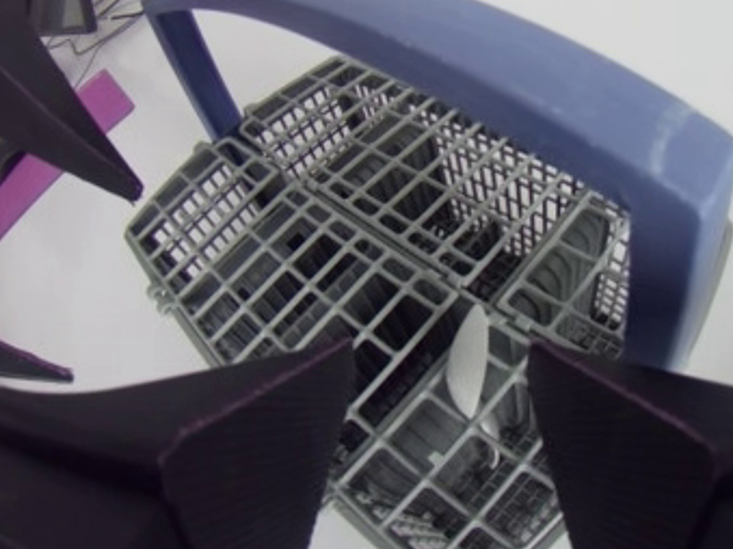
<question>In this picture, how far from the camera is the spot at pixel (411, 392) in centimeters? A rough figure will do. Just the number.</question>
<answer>14</answer>
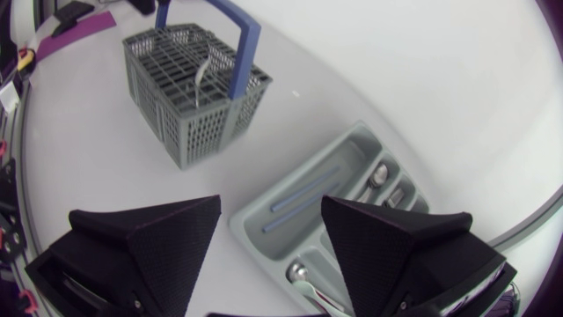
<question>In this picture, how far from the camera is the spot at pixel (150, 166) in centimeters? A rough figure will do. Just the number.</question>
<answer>25</answer>
